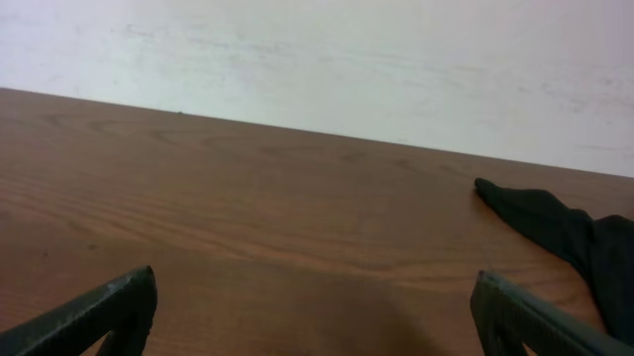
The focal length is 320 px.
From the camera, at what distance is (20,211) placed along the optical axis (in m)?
0.353

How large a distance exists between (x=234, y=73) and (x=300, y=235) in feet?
1.192

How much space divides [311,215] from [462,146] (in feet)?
1.179

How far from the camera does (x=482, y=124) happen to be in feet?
1.887

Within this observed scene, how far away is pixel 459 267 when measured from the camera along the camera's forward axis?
1.139ft

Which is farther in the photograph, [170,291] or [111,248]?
[111,248]

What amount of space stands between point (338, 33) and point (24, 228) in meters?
0.494

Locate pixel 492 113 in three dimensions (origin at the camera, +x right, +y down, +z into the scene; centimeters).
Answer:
(31.5, -11.2, 56.3)

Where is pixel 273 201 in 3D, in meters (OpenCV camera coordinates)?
(-0.052, 0.032, 0.417)

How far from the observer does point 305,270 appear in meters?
0.322

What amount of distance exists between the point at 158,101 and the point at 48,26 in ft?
0.759

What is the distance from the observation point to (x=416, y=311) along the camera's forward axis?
0.963ft

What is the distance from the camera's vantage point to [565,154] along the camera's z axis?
582mm

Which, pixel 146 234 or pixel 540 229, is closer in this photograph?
pixel 146 234

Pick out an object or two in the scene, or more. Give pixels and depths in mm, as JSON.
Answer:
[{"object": "leggings", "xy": [565, 232], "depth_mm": 386}]

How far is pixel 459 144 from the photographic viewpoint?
59.9cm

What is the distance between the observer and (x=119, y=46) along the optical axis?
59.1 centimetres

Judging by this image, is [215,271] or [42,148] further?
[42,148]
